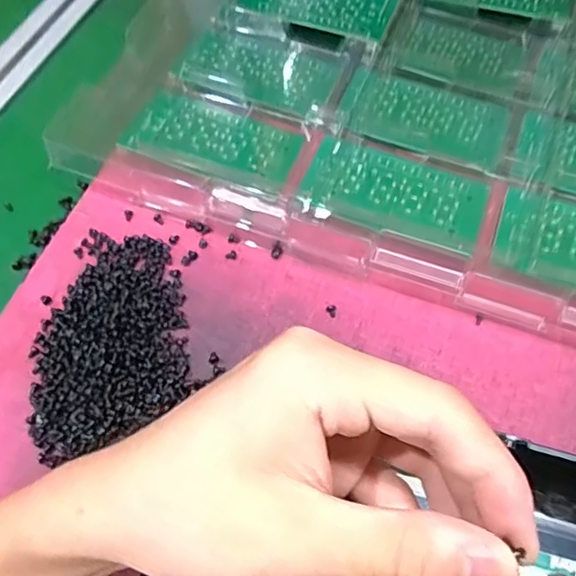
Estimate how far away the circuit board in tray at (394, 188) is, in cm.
33.9
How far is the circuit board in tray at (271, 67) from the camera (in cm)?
38.9
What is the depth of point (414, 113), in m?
0.368
